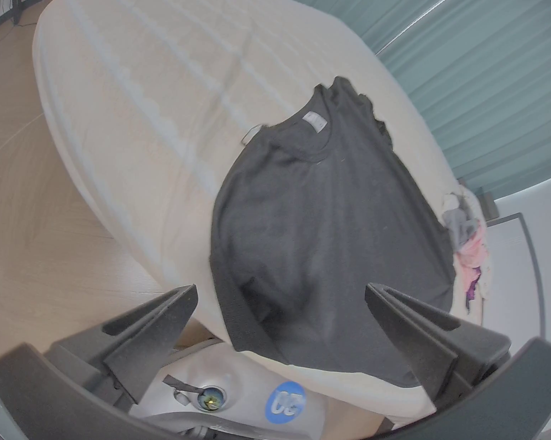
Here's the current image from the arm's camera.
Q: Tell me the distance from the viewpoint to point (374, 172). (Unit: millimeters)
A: roughly 277 millimeters
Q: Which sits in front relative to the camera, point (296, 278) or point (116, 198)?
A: point (116, 198)
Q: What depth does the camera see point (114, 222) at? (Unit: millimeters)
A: roughly 121 millimeters
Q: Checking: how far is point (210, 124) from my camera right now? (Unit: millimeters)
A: roughly 157 millimeters
